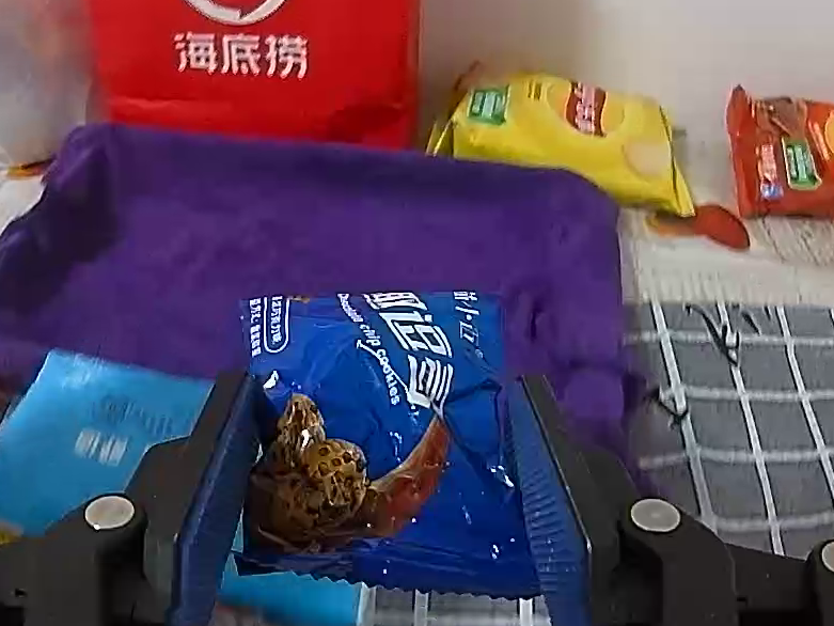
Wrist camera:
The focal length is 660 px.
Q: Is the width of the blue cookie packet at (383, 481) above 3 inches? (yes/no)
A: no
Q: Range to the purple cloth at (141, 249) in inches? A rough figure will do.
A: 15 inches
